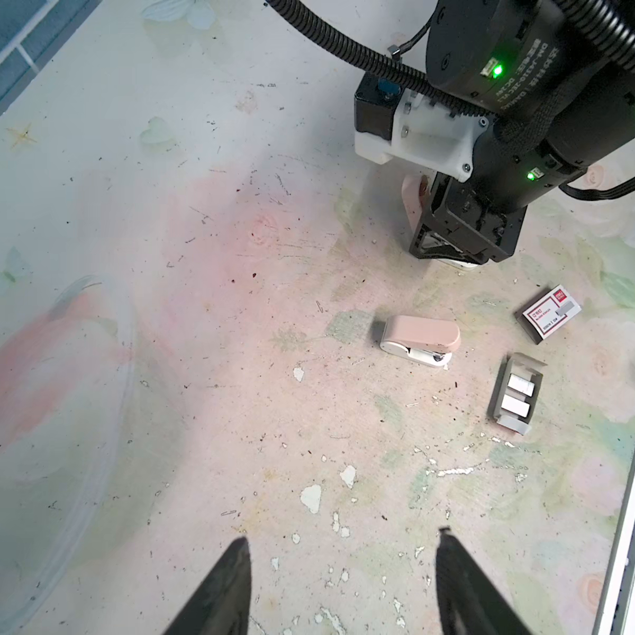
How far should the hand move laterally to line up with the stapler at 424,340?
About 7.1 cm to the right.
30 cm forward along the gripper axis — would that still leave it short of the stapler at 424,340? Write 1 for yes and 0 for no.
0
